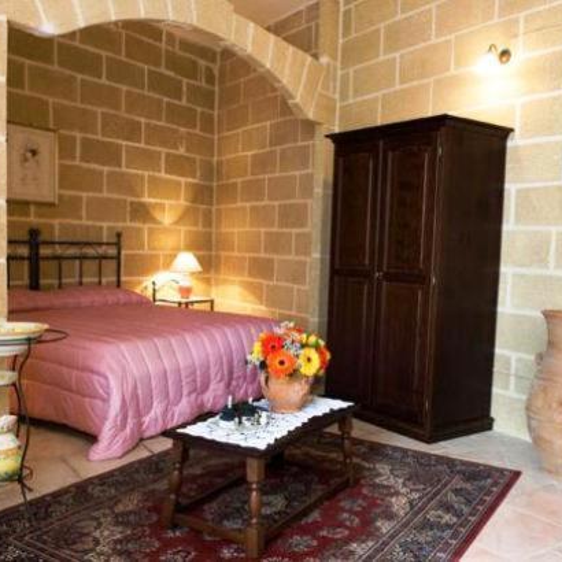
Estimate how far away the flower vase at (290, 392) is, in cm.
227.5
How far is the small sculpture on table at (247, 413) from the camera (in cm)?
216.8
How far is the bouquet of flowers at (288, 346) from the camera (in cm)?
229.0
